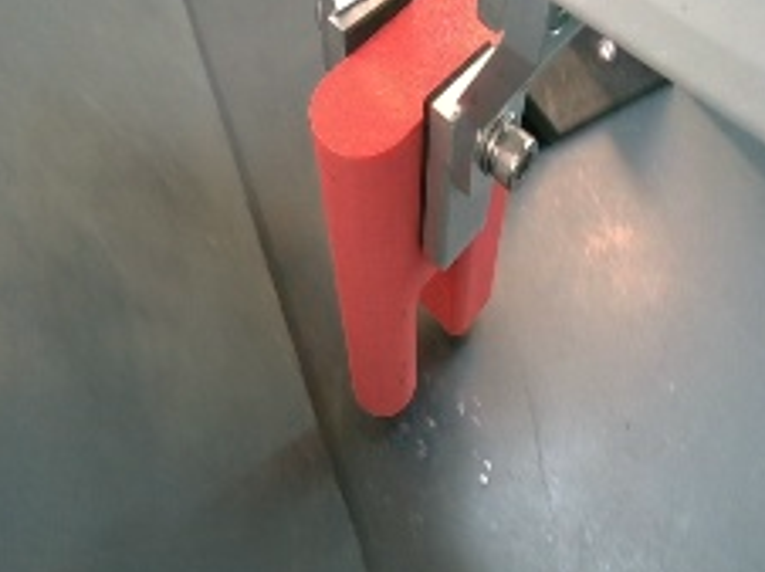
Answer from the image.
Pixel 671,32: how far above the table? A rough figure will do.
Its height is 0.15 meters.

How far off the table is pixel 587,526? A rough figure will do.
It's 0.00 meters up.

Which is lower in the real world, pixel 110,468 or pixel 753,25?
It's pixel 110,468.

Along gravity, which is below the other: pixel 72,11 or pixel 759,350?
It's pixel 759,350.

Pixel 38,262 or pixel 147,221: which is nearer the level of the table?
Pixel 147,221 is lower.

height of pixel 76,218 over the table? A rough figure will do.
It's 0.06 meters up.

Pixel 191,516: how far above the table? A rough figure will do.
Its height is 0.05 meters.

